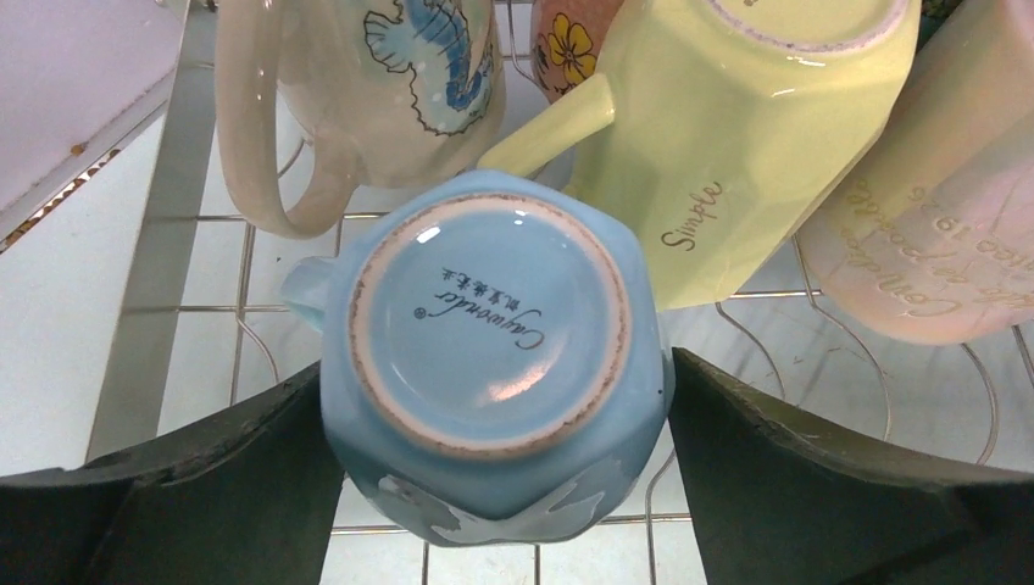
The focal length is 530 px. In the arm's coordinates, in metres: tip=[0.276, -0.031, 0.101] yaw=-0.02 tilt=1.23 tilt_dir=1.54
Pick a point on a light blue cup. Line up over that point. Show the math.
Light blue cup: at (496, 372)
Where the gripper would land: (514, 356)
Offset right in the image ≈ -0.004 m
Offset up in the image ≈ -0.017 m
Image right, in the arm's axes = (cos(yaw), sin(yaw)) = (cos(-0.02), sin(-0.02)) = (1.000, -0.020)
Image up, in the arm's axes = (-sin(yaw), cos(yaw)) = (0.020, 1.000)
Move = offset right × image right + offset up × image up = -0.004 × (1.000, -0.020) + (-0.017) × (0.020, 1.000) = (-0.004, -0.017) m
Goal = tip + move = (0.276, -0.031) + (-0.004, -0.017) = (0.272, -0.048) m
Length of the move = √((-0.004)² + (-0.017)²) = 0.017 m
Already lined up (within 0.02 m)? 0.017 < 0.02, so yes
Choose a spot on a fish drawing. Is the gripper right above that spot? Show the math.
Fish drawing: at (418, 42)
Where the gripper would land: (514, 356)
Offset right in the image ≈ -0.029 m
Offset up in the image ≈ 0.091 m
Image right, in the arm's axes = (cos(yaw), sin(yaw)) = (cos(-0.02), sin(-0.02)) = (1.000, -0.020)
Image up, in the arm's axes = (-sin(yaw), cos(yaw)) = (0.020, 1.000)
Move = offset right × image right + offset up × image up = -0.029 × (1.000, -0.020) + 0.091 × (0.020, 1.000) = (-0.027, 0.092) m
Goal = tip + move = (0.276, -0.031) + (-0.027, 0.092) = (0.249, 0.061) m
Length of the move = √((-0.027)² + 0.092²) = 0.096 m
Lined up (within 0.02 m)? 0.096 ≥ 0.02, so no
